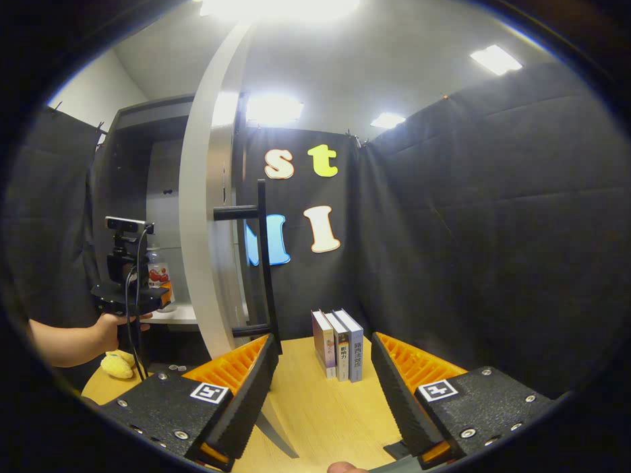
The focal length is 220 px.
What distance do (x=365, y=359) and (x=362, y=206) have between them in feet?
2.967

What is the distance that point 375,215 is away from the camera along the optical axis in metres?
1.139

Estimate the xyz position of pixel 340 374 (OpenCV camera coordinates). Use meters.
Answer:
(0.071, 0.470, 0.515)

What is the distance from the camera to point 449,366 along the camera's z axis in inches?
3.02

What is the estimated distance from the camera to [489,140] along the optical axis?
1.770 ft

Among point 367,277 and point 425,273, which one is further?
point 367,277

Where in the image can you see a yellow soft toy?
[117, 364]

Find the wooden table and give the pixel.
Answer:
[315,418]

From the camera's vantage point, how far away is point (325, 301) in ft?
3.604

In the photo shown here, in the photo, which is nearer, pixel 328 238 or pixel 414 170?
pixel 414 170

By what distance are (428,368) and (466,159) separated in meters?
0.899

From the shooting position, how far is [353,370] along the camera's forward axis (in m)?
0.506

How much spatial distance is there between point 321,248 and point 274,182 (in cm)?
49.3

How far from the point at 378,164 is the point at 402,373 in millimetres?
1228

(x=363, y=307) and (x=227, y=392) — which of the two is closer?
(x=227, y=392)

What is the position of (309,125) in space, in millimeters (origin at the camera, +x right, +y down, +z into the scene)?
(-50, -938, 1406)

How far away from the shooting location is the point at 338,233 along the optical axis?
3.919ft

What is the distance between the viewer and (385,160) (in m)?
1.081

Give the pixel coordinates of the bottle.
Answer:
(159, 277)

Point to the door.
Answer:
[203,236]

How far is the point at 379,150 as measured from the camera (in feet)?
3.685
